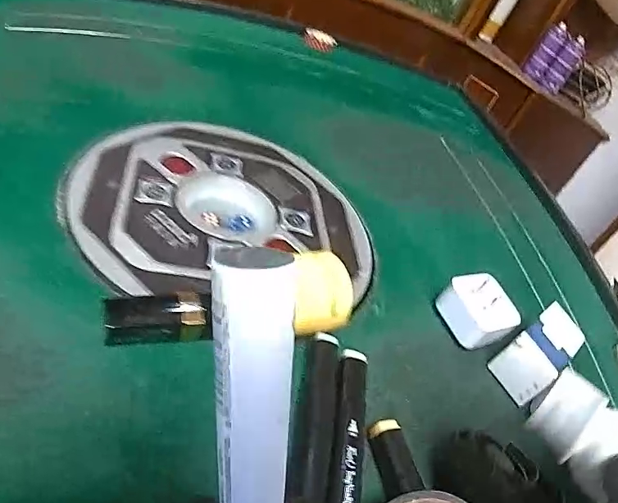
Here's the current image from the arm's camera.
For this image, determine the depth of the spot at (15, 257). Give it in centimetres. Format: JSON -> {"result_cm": 21.9}
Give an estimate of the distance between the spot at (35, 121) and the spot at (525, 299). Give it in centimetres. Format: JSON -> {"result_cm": 39.0}
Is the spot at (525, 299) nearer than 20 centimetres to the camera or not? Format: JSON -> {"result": false}
